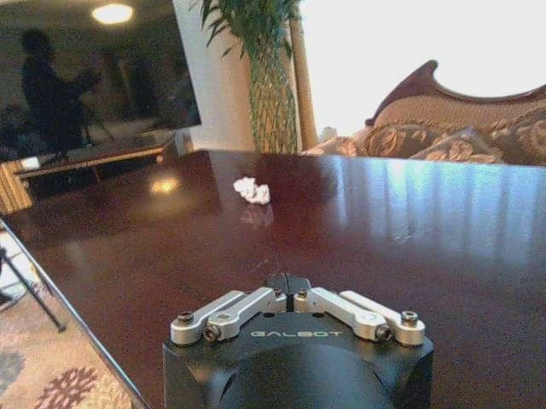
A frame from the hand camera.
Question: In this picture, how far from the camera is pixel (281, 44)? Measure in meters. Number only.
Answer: 2.05

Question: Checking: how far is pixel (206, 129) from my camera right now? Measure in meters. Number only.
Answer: 2.75

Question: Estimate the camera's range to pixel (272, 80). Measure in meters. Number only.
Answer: 2.02

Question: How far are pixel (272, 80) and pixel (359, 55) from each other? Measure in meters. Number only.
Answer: 0.78

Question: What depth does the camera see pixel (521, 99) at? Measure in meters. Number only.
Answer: 1.34

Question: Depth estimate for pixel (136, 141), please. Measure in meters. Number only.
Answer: 2.41

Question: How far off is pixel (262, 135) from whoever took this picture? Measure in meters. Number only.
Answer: 2.14

